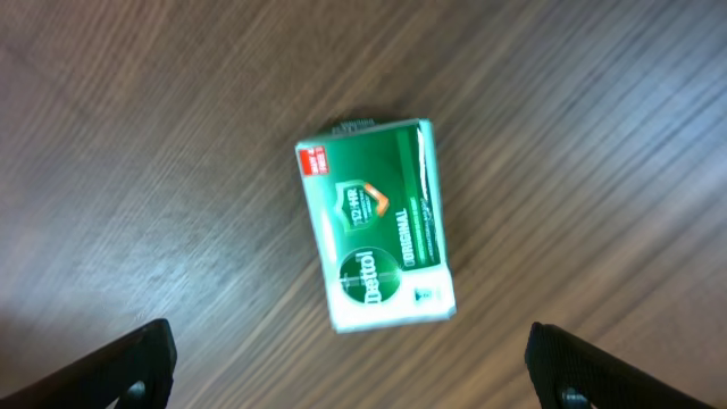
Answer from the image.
Which has the lower depth value, the point at column 670, row 81 or the point at column 40, row 332?
point at column 670, row 81
Checking: how far is the point at column 130, row 123 from my camera right now? (in cm) Digits only.
17.7
Estimate depth: the point at column 515, row 323. (in cm) Digits only.
19.3
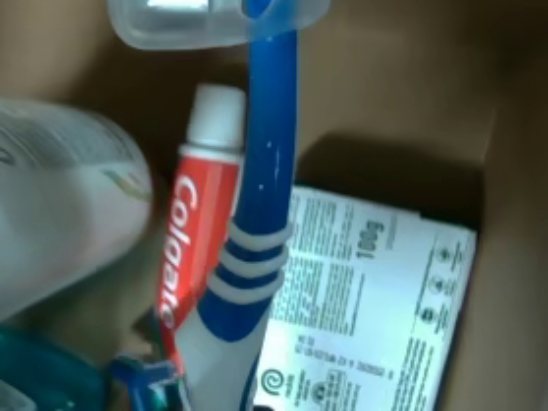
Which has the lower depth value, the point at column 503, row 335 or the point at column 462, row 130?
point at column 503, row 335
Checking: how far is the point at column 382, row 54 from my camera right now? (in cm) Digits only.
20.5
Estimate depth: the point at column 8, row 252. (in cm) Digits only.
9.6
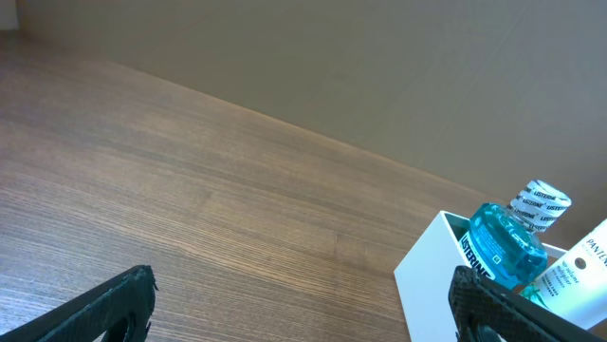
Checking: how far is the point at column 503, row 222 from my camera right now? (in cm) Digits only.
26.6
Estimate depth: the point at column 450, row 251. (in cm) Digits only.
27.8
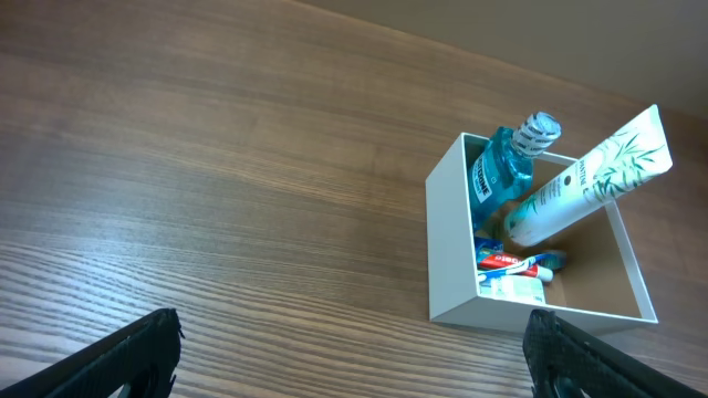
Checking: how far is the point at column 679, row 347 from my camera right now? (in cm) Digits only.
44.3
Estimate depth: the point at column 105, row 67. (in cm) Digits only.
45.4
